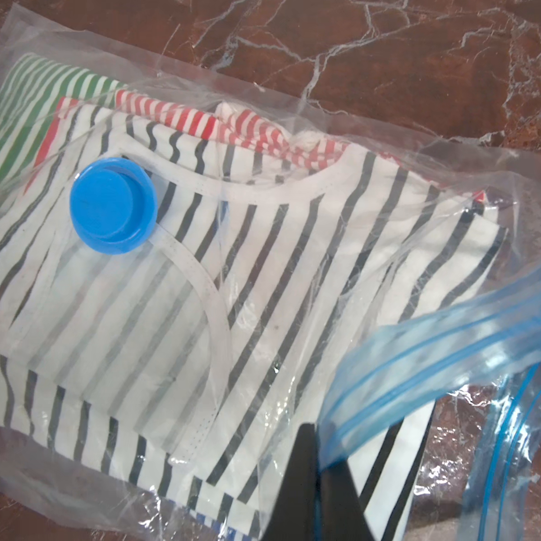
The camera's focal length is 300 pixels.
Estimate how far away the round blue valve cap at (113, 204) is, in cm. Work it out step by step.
Actual size ≈ 5.1 cm
Opposite edges: (113, 157), (113, 254)
Apparent size = 254 - 157 = 97 px
Depth = focal length × actual size / apparent size = 300 × 5.1 / 97 = 15.8 cm
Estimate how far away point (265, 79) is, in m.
0.243
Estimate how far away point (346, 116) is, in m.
0.230
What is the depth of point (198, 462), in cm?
16.1
